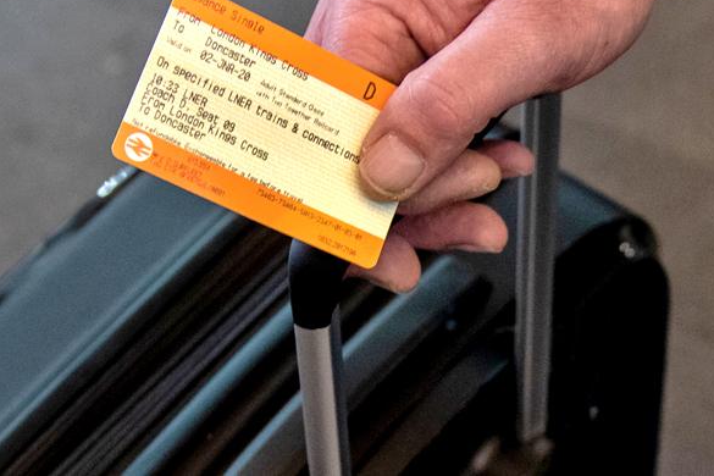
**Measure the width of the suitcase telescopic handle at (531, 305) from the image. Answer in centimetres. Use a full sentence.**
A grasp on the suitcase telescopic handle at (531, 305) requires a jaw opening of about 11.5 centimeters.

